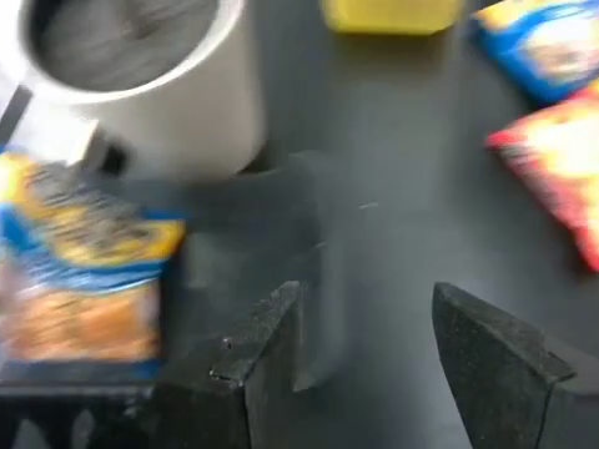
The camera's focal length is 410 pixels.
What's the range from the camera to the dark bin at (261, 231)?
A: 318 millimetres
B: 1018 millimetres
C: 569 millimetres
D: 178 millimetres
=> A
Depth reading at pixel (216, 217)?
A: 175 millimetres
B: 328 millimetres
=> B
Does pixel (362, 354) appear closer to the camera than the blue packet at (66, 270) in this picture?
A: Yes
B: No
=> B
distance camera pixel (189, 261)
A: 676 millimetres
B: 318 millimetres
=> B
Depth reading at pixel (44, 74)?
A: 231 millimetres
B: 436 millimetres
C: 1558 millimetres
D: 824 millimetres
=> A
